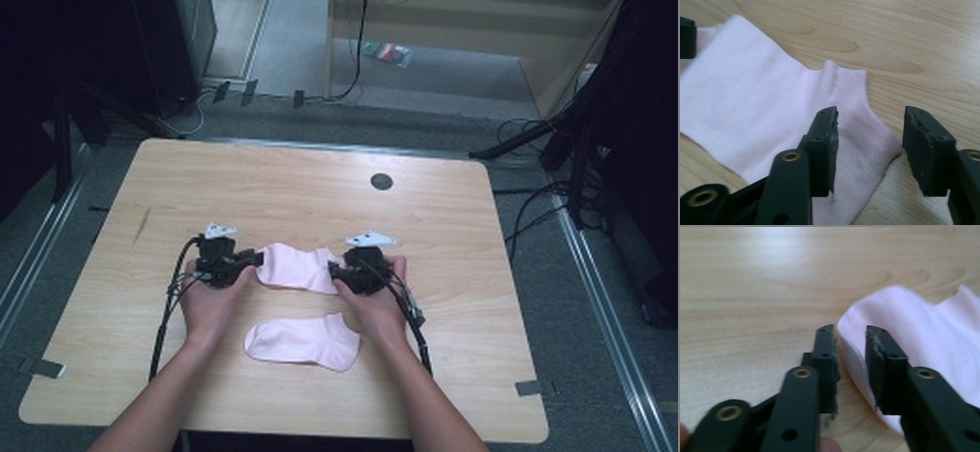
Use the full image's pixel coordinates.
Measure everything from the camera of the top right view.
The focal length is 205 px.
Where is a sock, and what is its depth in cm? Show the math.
Pixel: (750, 102)
Edges: (736, 173), (803, 66)
Size in the image = √((803 - 736)² + (173 - 66)²) = 126 px
Actual size ≈ 8.1 cm
Depth = focal length × actual size / size in the image = 205 × 8.1 / 126 = 13.2 cm
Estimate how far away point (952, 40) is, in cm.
14.9
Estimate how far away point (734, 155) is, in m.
0.119
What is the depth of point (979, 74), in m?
0.133
